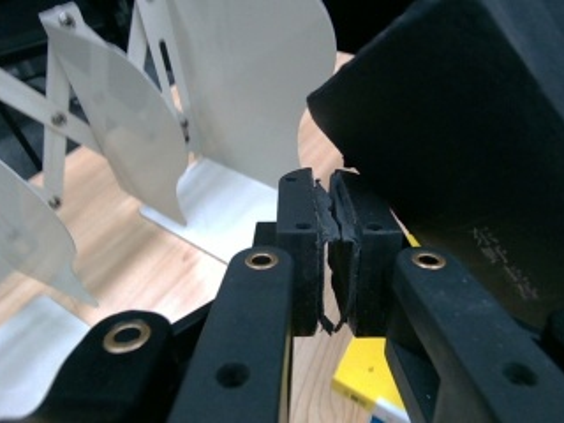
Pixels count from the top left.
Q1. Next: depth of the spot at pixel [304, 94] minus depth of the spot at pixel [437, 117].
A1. 178 mm

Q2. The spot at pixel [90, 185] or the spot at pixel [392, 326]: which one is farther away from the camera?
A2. the spot at pixel [90, 185]

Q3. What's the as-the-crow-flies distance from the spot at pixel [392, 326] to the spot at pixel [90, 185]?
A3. 335 mm

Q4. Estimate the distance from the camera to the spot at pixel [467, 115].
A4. 71 mm

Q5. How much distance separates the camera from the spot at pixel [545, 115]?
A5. 72 mm

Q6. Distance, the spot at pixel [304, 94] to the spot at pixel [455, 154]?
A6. 190 mm

